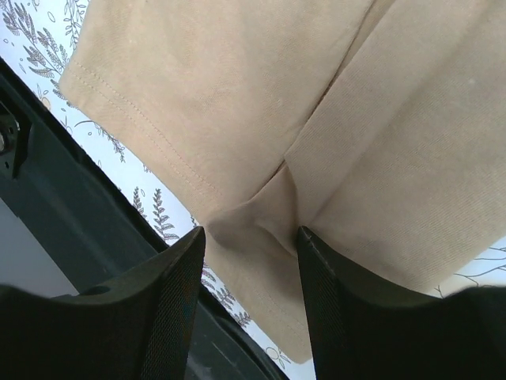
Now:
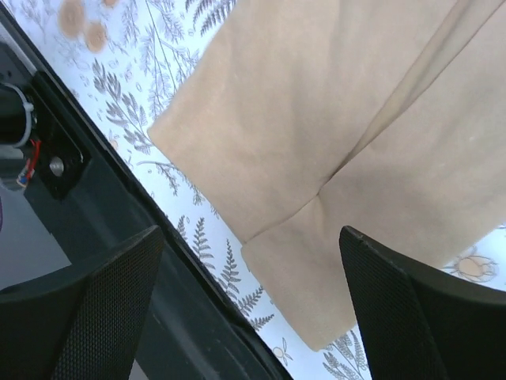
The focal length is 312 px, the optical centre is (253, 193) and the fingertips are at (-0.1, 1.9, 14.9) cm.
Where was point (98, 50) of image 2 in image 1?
out of view
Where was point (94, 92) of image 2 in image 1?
[8, 34]
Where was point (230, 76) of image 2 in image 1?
out of view
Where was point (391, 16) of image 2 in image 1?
out of view
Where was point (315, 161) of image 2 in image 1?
[280, 100]
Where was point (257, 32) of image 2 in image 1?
out of view
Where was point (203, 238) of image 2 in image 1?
[164, 215]
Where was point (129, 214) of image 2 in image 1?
[85, 190]
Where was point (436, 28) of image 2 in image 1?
out of view
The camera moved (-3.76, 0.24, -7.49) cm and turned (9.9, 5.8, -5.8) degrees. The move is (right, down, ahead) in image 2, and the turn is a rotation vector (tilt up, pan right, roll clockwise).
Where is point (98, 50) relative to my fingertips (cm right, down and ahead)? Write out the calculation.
Match in image 1: out of view, so can't triangulate
Depth ≈ 29.3 cm
Right of the camera ≈ -14.8 cm
Down from the camera ≈ -13.6 cm
Offset = (right, down, depth) − fingertips = (-14.8, -13.6, 29.3) − (-0.1, 1.9, 14.9) = (-14.7, -15.5, 14.4) cm
Between the fingers? no
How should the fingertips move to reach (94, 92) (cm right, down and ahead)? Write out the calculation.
Match in image 1: (8, 34)
Lens distortion: small
Without the rotation = (8, 34) rotated by (-9.9, -5.8, 5.8) degrees = (-9, 62)
Parallax in x = -9 − 94 = -103 px
Pixels from centre = -9 − 253 = -262 px
Depth = (focal length × move right − pixels from centre × move ahead) / parallax = (312 × (-3.76) − (-262) × (-7.49)) / (-103) = (-1173.12 − 1962.38) / (-103) = -3135.5 / (-103) = 30.4 cm
Right of the camera ≈ -15.7 cm
Down from the camera ≈ -10.0 cm
Offset = (right, down, depth) − fingertips = (-15.7, -10.0, 30.4) − (-0.1, 1.9, 14.9) = (-15.6, -11.9, 15.5) cm
Between the fingers? no
